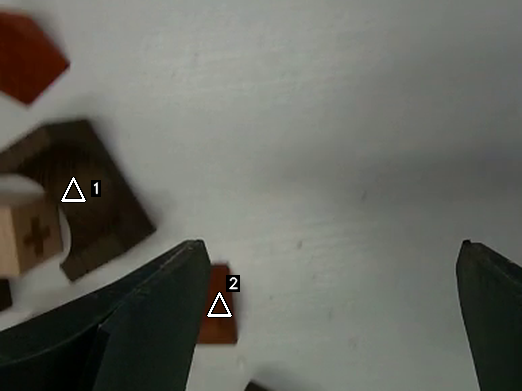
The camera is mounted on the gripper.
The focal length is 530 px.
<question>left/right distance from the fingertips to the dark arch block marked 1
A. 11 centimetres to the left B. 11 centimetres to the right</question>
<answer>A</answer>
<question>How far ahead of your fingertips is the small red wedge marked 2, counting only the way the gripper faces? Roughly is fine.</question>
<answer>3 centimetres</answer>
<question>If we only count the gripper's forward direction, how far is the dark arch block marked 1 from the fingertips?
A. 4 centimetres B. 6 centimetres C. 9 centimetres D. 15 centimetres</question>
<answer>B</answer>
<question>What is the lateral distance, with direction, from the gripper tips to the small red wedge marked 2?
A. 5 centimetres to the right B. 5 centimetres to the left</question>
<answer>B</answer>
